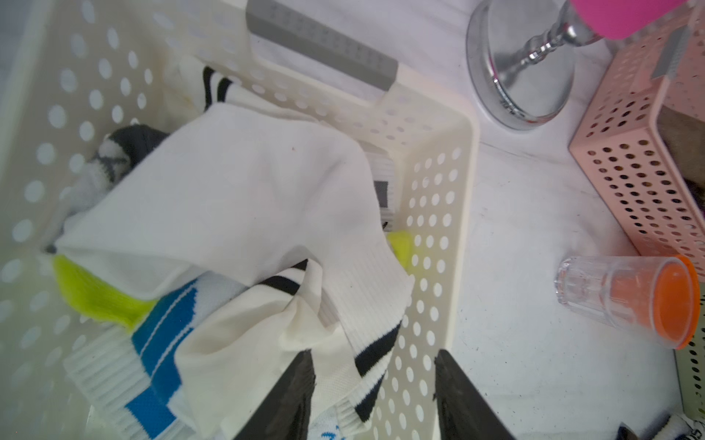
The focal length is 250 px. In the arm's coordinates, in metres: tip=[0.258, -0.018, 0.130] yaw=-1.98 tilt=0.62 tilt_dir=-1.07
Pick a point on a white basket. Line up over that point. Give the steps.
White basket: pixel (89, 44)
Spot straight below the gripper: (330, 317)
Error right in the picture ≈ -0.104 m
Error up in the picture ≈ 0.122 m
Picture right, in the arm's axes = (cos(yaw), sin(yaw)) = (cos(-1.98), sin(-1.98)) = (-0.398, -0.917)
Picture up, in the arm's axes = (-sin(yaw), cos(yaw)) = (0.917, -0.398)
Move = error right × picture right + error up × picture up = -0.104 × (-0.398, -0.917) + 0.122 × (0.917, -0.398) = (0.153, 0.047) m
Goal = tip + move = (0.258, -0.018) + (0.153, 0.047) = (0.411, 0.029) m
Distance to move = √(0.153² + 0.047²) = 0.160 m
Lined up to begin with (within 0.02 m)? 0.160 ≥ 0.02, so no
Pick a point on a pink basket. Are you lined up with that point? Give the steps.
Pink basket: pixel (618, 149)
Spot straight below the gripper: (330, 317)
Error right in the picture ≈ 0.331 m
Error up in the picture ≈ 0.126 m
Picture right, in the arm's axes = (cos(yaw), sin(yaw)) = (cos(-1.98), sin(-1.98)) = (-0.398, -0.917)
Picture up, in the arm's axes = (-sin(yaw), cos(yaw)) = (0.917, -0.398)
Move = error right × picture right + error up × picture up = 0.331 × (-0.398, -0.917) + 0.126 × (0.917, -0.398) = (-0.016, -0.354) m
Goal = tip + move = (0.258, -0.018) + (-0.016, -0.354) = (0.242, -0.372) m
Distance to move = √((-0.016)² + (-0.354)²) = 0.354 m
Lined up (within 0.02 m)? 0.354 ≥ 0.02, so no
